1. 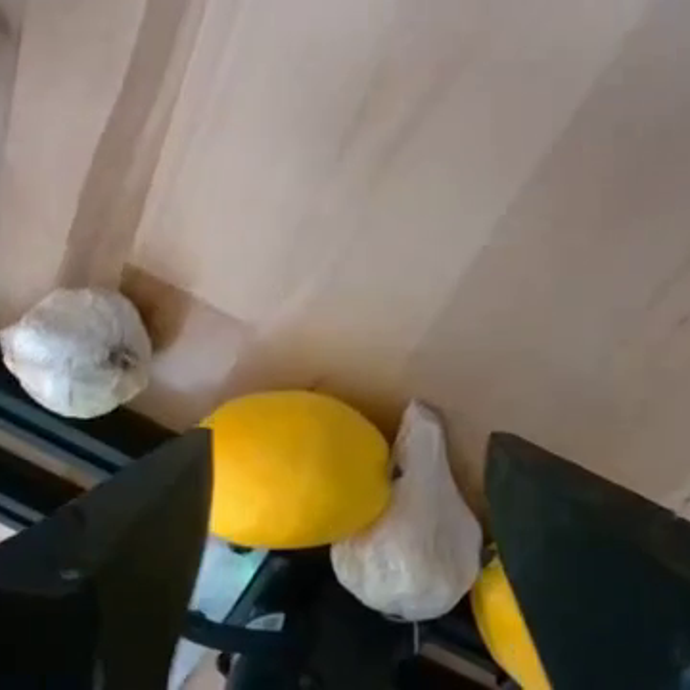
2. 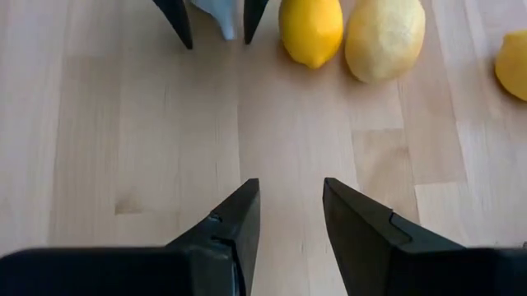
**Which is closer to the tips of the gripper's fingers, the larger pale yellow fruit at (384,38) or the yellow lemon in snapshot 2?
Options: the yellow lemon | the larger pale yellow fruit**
the larger pale yellow fruit

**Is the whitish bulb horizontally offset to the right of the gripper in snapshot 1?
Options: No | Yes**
Yes

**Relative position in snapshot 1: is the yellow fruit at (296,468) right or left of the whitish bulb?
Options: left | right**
left

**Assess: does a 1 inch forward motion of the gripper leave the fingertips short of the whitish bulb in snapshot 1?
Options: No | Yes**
Yes

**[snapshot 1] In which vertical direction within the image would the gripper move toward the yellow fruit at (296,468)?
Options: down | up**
down

